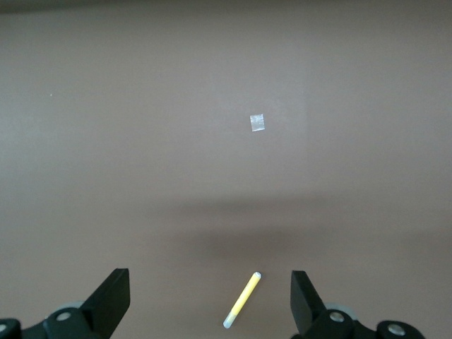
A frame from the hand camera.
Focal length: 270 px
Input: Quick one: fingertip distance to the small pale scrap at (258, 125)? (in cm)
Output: Looks like 39.0 centimeters.
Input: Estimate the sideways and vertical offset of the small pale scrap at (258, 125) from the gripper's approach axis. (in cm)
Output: Move the gripper 6.6 centimeters right and 12.0 centimeters up.
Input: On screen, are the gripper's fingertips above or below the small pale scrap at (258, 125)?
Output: The gripper's fingertips appear below the small pale scrap at (258, 125) in the 2D image.
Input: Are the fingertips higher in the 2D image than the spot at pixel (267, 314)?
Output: Yes.
